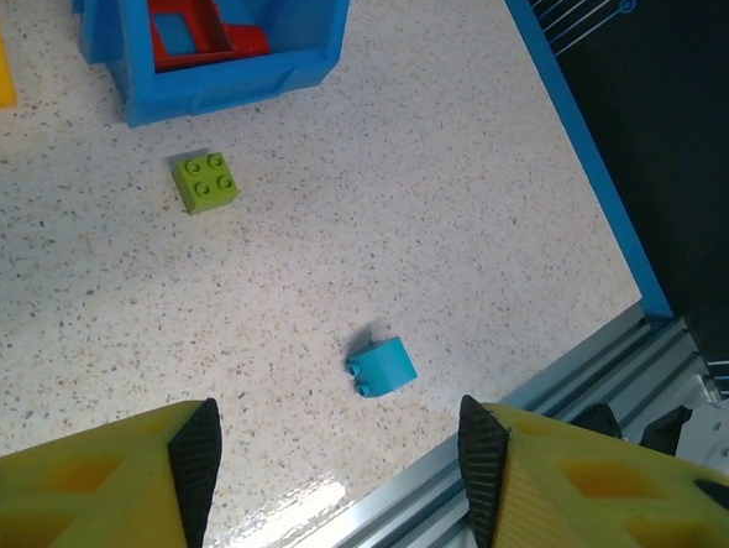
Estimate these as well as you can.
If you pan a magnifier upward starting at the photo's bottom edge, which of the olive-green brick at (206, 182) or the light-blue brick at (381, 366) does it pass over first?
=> The light-blue brick.
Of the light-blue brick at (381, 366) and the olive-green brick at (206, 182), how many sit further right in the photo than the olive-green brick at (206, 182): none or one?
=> One.
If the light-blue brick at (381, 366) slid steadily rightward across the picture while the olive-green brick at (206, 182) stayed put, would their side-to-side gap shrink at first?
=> No.
